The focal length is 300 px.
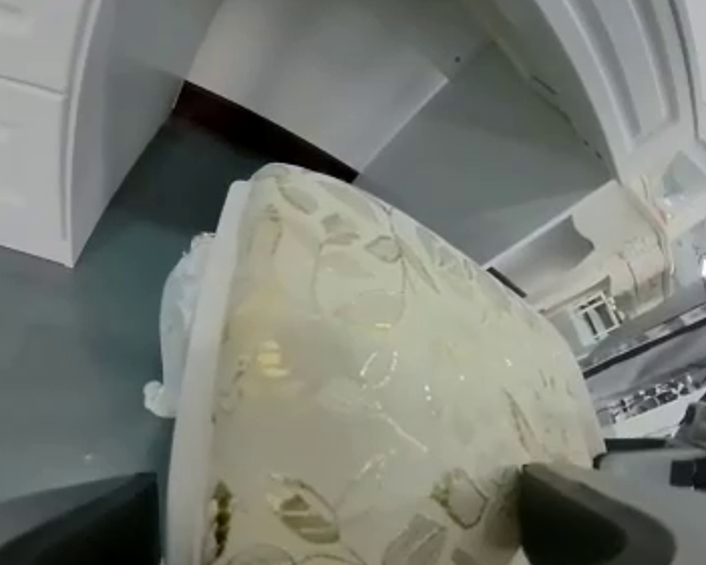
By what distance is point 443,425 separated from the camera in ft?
0.301

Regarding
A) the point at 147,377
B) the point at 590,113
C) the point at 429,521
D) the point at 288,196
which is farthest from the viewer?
the point at 147,377

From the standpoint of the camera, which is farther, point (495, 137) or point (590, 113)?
point (495, 137)

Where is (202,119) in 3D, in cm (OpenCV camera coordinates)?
(-41.4, -46.8, 77.4)

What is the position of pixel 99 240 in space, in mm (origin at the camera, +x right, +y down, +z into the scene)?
(-434, -88, 441)

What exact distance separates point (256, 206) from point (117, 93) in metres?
0.413

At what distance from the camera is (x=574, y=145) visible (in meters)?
0.420

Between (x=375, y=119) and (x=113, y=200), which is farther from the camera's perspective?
(x=375, y=119)

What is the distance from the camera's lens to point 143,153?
23.84 inches

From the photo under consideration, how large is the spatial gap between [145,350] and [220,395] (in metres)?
0.430

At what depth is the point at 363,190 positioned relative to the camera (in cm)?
93.3

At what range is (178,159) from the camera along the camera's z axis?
0.661 m

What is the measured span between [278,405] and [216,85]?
0.920 metres

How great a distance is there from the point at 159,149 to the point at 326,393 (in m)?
0.804

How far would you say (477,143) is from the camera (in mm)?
605

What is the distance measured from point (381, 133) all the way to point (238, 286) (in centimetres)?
92.2

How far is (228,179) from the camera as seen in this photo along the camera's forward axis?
72.9 cm

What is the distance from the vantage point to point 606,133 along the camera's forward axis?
0.291 m

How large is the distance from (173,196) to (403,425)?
0.689 m

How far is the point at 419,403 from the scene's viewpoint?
0.300 ft

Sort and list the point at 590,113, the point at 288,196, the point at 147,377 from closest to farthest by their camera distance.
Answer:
1. the point at 288,196
2. the point at 590,113
3. the point at 147,377

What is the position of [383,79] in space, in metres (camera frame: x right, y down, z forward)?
(0.080, -0.550, 0.765)

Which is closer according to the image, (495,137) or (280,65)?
(495,137)
